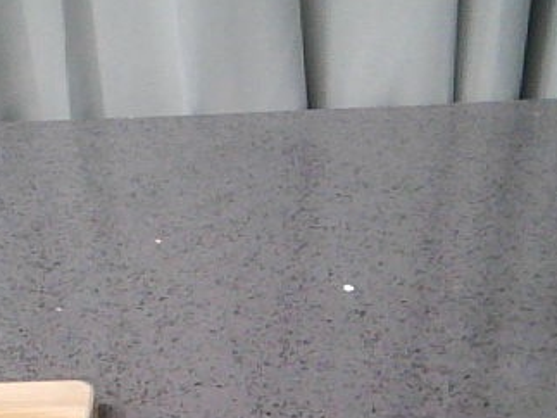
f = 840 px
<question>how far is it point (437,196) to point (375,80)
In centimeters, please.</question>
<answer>15.9 cm.</answer>
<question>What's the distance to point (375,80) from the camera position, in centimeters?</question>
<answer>66.5 cm.</answer>
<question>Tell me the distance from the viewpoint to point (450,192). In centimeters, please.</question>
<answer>54.1 cm.</answer>
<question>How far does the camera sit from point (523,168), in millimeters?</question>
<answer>567 mm.</answer>
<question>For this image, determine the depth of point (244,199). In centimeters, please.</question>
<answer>53.8 cm.</answer>
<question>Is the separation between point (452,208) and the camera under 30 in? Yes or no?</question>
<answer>Yes.</answer>
